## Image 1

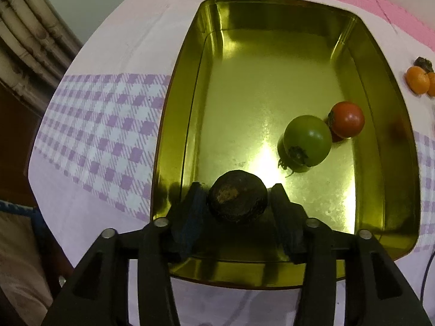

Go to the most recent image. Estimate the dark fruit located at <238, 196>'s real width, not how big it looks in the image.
Looks like 3.8cm.
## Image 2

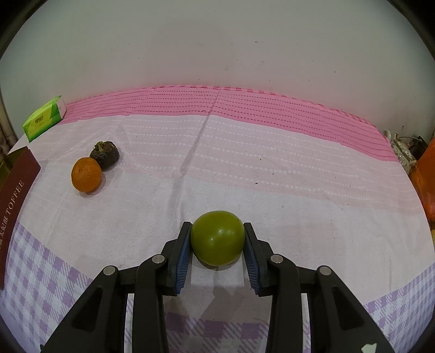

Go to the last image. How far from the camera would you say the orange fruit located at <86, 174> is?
Looks like 12.9cm.
